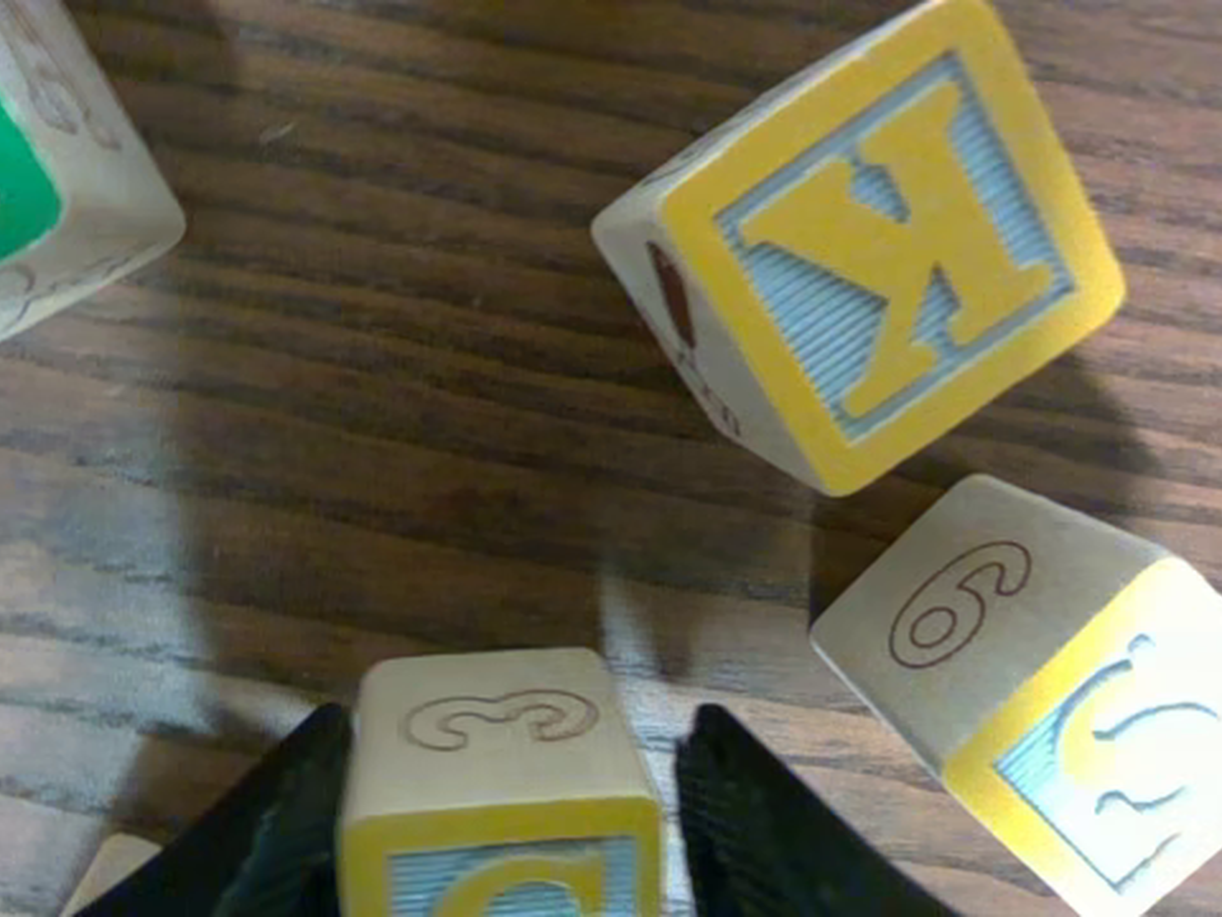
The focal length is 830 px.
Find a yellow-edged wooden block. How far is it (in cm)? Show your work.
Pixel: (1083, 691)
Edges: (955, 795), (1192, 571)
Apparent span = sqrt((1192 - 955)^2 + (795 - 571)^2) = 326 px
Actual span: about 2.9 cm
Depth = focal length * actual span / apparent span = 830 * 2.9 / 326 = 7.4 cm
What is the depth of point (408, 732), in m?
0.08
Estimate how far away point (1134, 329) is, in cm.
10.0
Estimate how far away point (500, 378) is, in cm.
9.5
